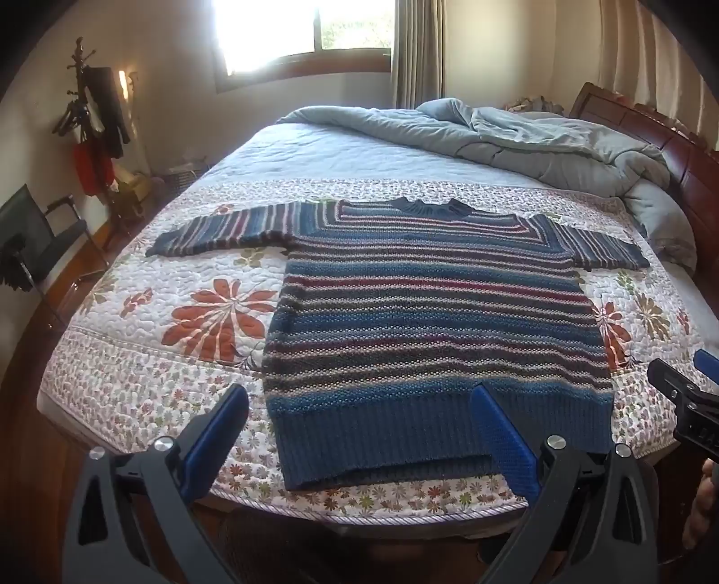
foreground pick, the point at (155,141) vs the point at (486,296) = The point at (486,296).
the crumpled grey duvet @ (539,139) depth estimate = 69.0 centimeters.
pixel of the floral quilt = (148,360)
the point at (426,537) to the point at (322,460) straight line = 14.2 centimeters.
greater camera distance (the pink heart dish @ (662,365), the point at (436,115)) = Not in frame.
